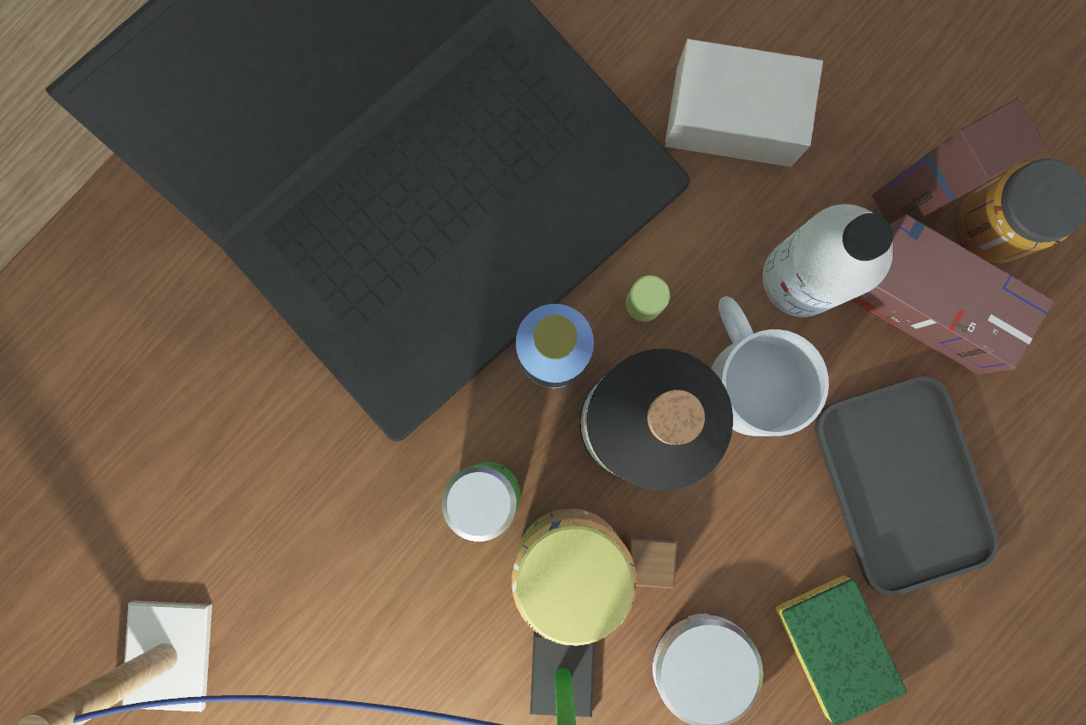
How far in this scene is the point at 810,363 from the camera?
0.87 m

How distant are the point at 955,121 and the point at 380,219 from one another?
491 mm

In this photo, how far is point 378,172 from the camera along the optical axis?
91.4 centimetres

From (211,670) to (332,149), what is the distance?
43.9cm

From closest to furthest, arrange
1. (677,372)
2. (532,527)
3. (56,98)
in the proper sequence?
(677,372), (56,98), (532,527)

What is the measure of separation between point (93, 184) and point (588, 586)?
1.760ft

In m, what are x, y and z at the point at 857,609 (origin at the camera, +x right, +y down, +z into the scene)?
(0.250, 0.196, 0.874)

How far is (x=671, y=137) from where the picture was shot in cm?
89.6

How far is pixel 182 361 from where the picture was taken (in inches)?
36.08

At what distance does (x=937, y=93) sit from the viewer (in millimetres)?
931

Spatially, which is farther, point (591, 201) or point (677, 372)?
point (591, 201)

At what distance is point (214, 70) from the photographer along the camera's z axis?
80.1cm

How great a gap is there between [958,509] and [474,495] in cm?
41.1

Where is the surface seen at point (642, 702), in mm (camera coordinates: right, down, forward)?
(81, 277, 897)

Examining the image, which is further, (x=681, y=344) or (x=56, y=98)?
(x=681, y=344)

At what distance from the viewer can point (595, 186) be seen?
0.91m

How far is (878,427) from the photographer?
0.91m
